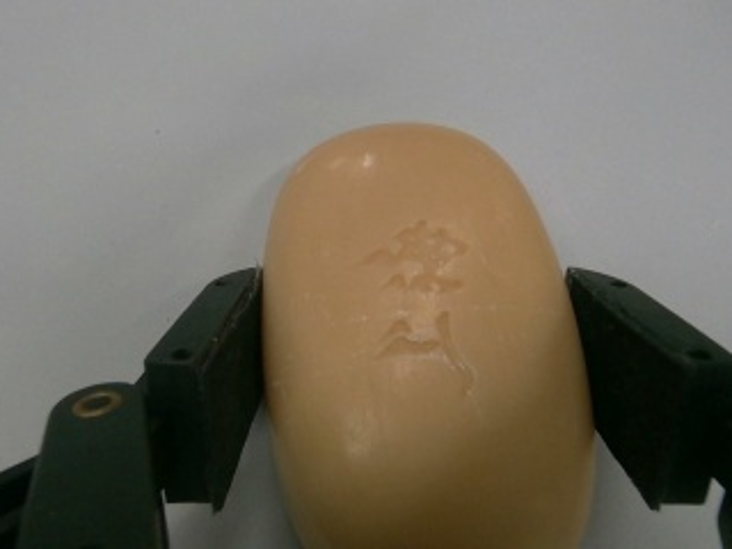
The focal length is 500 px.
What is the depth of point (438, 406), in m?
0.071
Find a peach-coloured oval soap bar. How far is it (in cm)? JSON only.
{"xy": [431, 401], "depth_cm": 7.1}
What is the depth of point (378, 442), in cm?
7.0
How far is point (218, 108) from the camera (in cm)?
13.1
